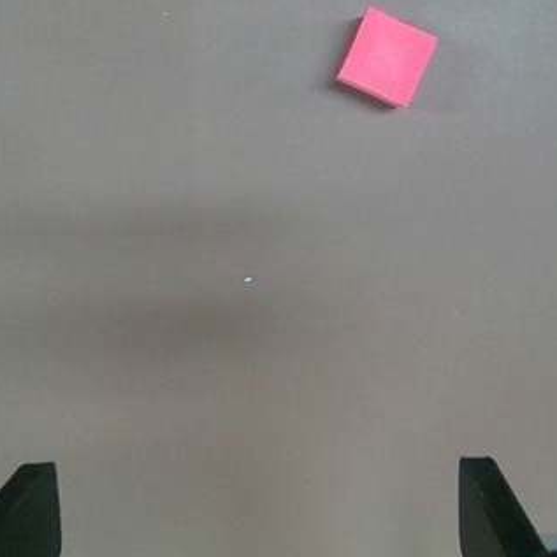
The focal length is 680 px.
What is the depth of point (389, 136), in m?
0.608
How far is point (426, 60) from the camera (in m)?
0.545
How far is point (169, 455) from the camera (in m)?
0.663
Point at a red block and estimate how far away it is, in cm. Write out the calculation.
Pixel: (389, 55)
Edge pixels: (371, 93), (403, 23)
Span in pixels = √((403 − 371)² + (93 − 23)²) = 77 px
Real span ≈ 6.1 cm
Depth = focal length × real span / span in pixels = 680 × 6.1 / 77 = 53.9 cm
